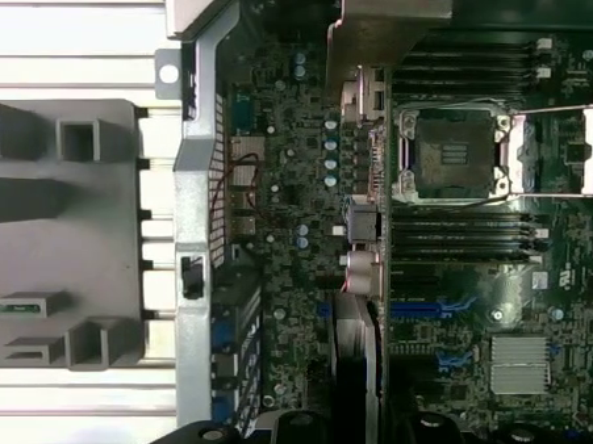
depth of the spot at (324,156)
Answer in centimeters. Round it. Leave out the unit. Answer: 38
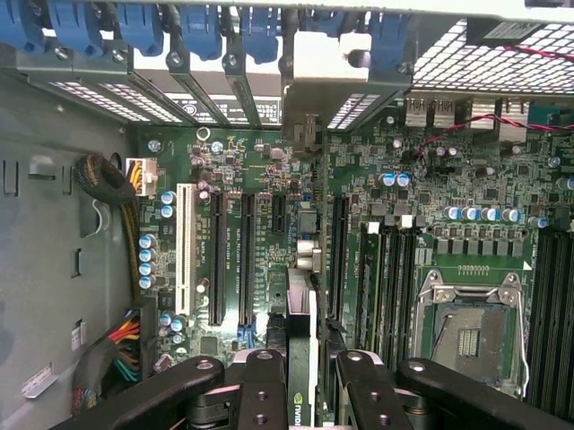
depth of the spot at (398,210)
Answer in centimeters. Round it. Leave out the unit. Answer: 24
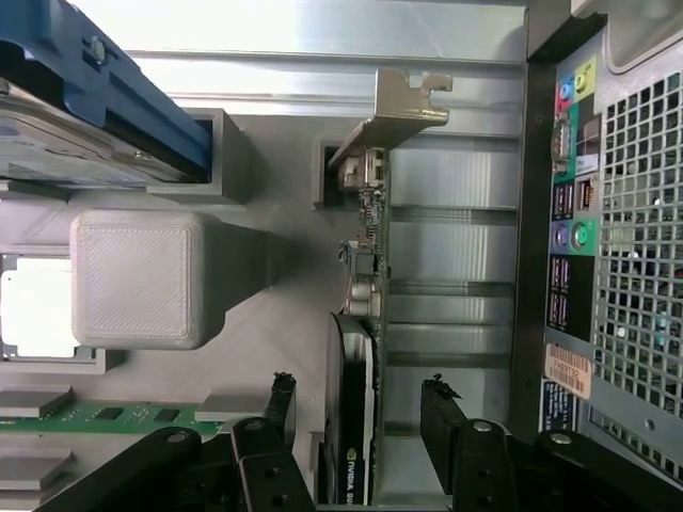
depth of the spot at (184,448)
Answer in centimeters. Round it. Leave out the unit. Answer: 9
